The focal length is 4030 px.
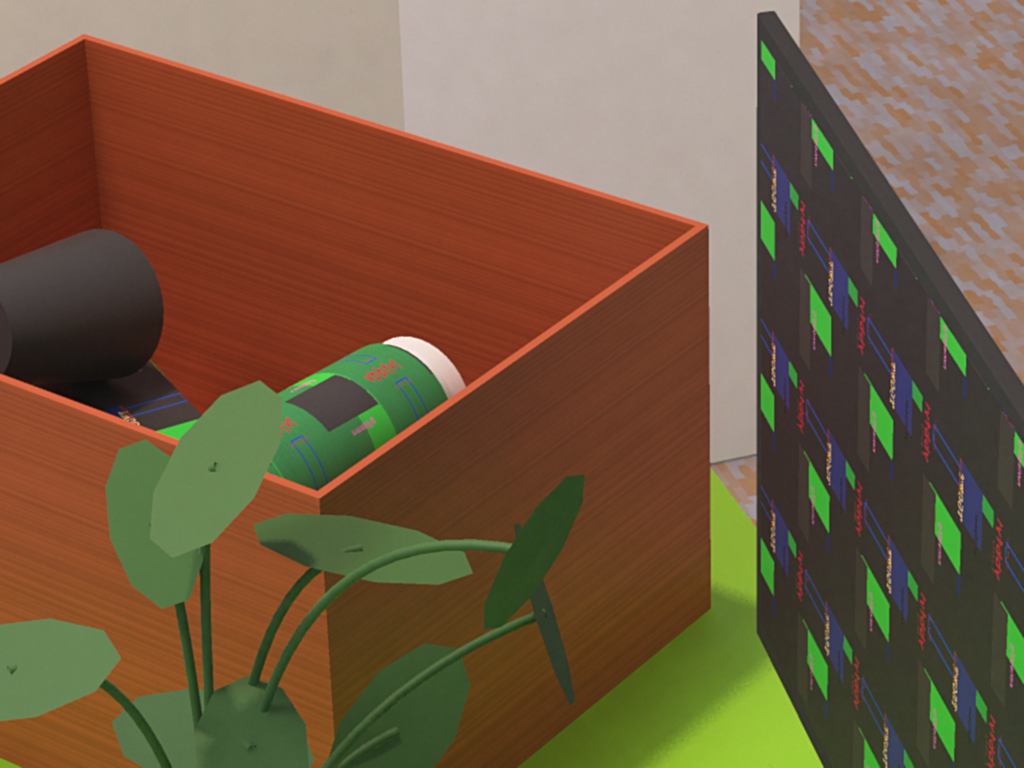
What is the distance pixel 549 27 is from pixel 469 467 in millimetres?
1749

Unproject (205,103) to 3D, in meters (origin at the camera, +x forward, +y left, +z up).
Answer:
(2.105, 0.160, 0.147)

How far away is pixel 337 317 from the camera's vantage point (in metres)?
2.114

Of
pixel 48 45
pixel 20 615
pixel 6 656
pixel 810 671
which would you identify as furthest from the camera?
pixel 48 45

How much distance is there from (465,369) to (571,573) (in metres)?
0.188

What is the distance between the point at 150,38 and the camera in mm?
2597

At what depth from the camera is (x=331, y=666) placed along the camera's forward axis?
1773mm

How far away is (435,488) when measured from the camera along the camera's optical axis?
1.802 metres

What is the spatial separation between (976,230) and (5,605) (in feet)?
8.002

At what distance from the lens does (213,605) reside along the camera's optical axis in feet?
5.914

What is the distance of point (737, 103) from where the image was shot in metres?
3.634

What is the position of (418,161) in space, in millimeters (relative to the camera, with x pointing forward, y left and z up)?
(2029, 47, 112)

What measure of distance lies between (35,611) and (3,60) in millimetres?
762

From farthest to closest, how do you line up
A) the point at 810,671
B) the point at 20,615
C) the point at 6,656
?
the point at 20,615 → the point at 810,671 → the point at 6,656

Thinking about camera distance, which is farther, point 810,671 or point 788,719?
point 788,719

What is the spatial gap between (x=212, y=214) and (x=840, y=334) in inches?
23.34

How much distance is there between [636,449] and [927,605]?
0.404m

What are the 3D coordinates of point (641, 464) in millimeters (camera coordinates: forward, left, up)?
(1947, -63, -39)

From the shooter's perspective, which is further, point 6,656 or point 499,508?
point 499,508

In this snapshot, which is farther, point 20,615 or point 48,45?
point 48,45

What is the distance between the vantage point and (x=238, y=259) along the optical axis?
7.024 ft

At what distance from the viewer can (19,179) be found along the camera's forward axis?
2128mm

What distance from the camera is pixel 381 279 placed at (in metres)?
2.081
